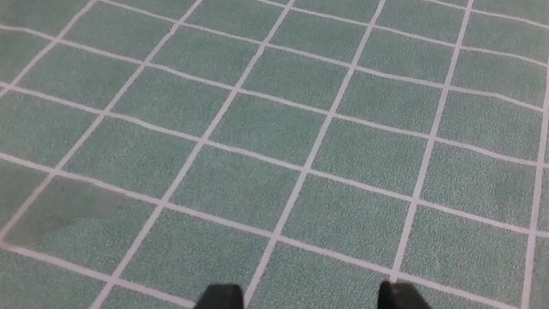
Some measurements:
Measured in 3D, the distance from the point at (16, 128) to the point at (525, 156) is 23.0 centimeters.
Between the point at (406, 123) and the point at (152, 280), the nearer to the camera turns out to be the point at (152, 280).
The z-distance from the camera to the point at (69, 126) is 31.2 centimeters.
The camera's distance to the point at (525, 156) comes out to 31.7 centimeters.
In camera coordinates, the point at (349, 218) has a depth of 28.4 centimeters.
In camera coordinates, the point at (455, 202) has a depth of 29.4 centimeters.
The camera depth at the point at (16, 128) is 30.9 centimeters.
